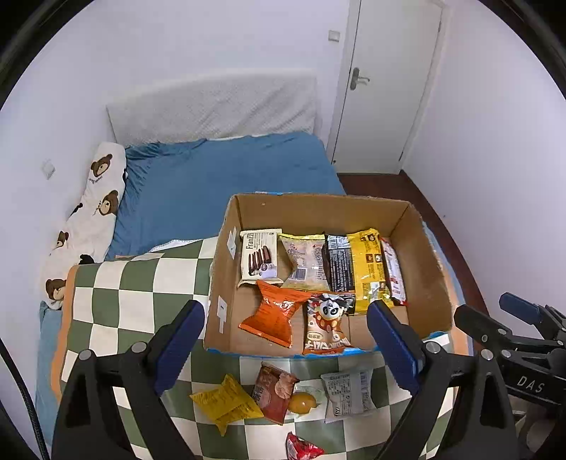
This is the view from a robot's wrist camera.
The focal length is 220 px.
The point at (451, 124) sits 48 in from the camera.
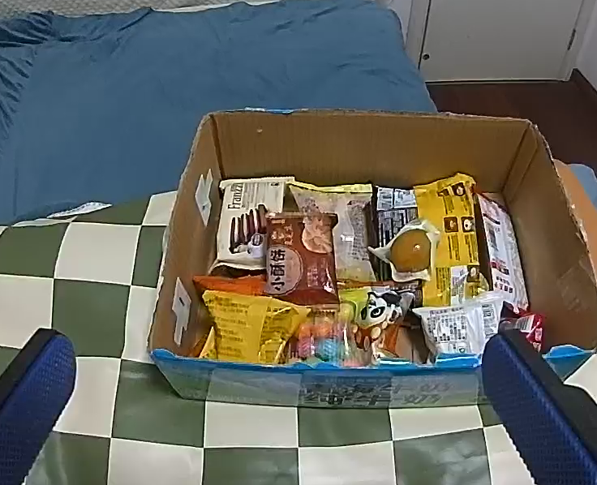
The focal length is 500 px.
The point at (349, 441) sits 15 in from the camera.
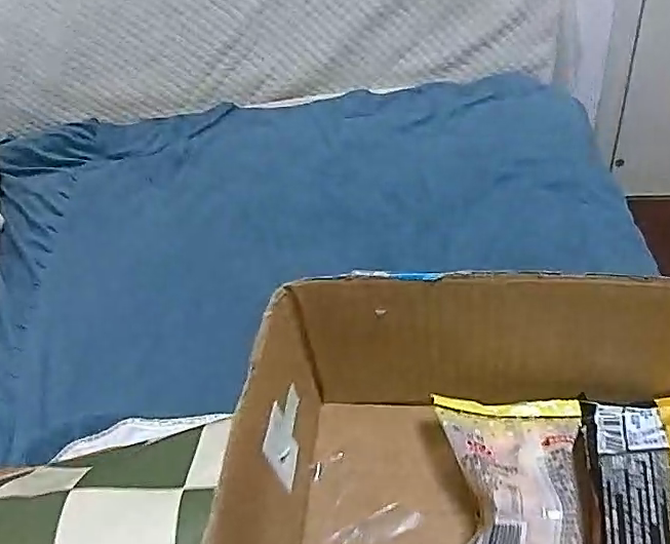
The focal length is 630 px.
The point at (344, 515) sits 13 in from the camera.
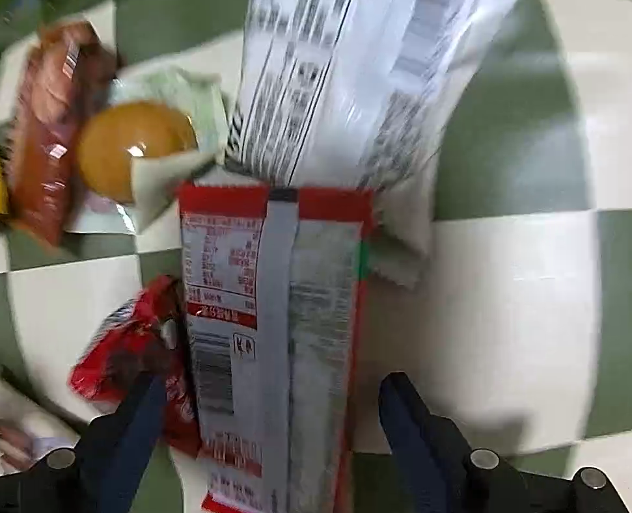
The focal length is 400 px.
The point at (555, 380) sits 5 in from the camera.
